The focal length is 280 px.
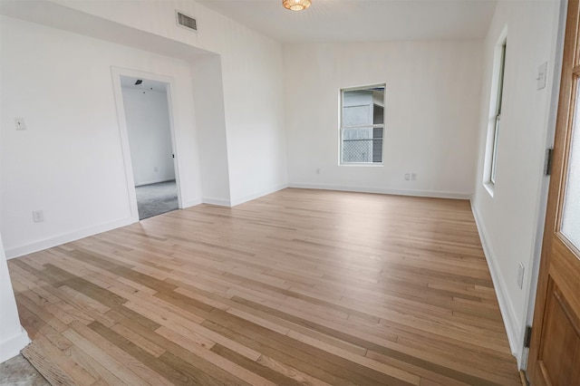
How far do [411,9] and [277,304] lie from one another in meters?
3.90

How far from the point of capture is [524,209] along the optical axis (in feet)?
5.00

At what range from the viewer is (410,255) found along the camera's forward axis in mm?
2709

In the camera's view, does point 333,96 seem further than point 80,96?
Yes

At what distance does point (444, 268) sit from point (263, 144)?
4027 mm

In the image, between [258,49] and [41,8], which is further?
[258,49]

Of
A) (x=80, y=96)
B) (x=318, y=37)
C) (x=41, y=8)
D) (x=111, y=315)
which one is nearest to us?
(x=111, y=315)

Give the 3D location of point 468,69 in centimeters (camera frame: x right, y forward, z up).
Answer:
(292, 457, 202)

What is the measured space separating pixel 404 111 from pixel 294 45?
263 cm

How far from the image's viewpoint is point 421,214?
4.10m

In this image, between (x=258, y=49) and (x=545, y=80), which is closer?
(x=545, y=80)

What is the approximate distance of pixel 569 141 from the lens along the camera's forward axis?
1.02m

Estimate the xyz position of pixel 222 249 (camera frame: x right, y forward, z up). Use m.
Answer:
(-0.73, 3.02, -0.61)

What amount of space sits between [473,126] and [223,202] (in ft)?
14.6

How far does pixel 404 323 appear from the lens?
5.72 feet

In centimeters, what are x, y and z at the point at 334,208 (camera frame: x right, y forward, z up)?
(73, 455, -26)

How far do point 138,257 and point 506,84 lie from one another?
3.77m

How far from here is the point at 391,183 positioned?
549 cm

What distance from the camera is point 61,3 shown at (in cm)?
261

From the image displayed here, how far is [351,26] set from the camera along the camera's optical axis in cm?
439

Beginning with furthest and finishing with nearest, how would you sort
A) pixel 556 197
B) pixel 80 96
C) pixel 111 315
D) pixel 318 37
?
pixel 318 37 → pixel 80 96 → pixel 111 315 → pixel 556 197

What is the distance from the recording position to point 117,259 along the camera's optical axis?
286cm

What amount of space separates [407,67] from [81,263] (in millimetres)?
5536
